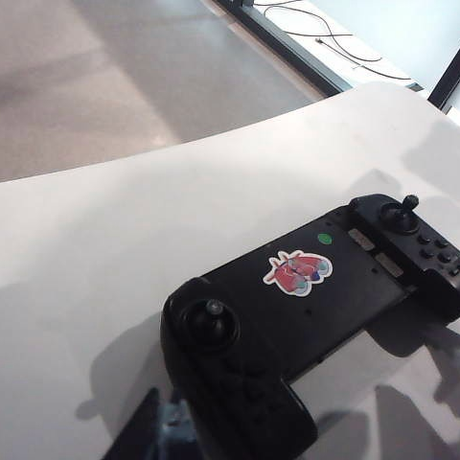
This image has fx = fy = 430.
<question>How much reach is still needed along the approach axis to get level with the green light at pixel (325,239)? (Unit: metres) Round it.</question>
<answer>That'd be 0.20 m.</answer>
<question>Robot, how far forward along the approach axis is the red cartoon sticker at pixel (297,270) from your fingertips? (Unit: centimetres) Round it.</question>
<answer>17 cm.</answer>
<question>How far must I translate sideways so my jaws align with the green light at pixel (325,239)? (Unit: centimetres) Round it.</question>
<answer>Looks like 9 cm to the right.</answer>
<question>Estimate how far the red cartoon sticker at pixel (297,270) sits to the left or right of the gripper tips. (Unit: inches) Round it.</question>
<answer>About 3 in to the right, I think.</answer>
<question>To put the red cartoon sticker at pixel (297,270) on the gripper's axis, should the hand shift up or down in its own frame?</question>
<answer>The gripper should go down.</answer>
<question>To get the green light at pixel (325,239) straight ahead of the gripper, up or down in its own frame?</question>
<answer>Shift down.</answer>
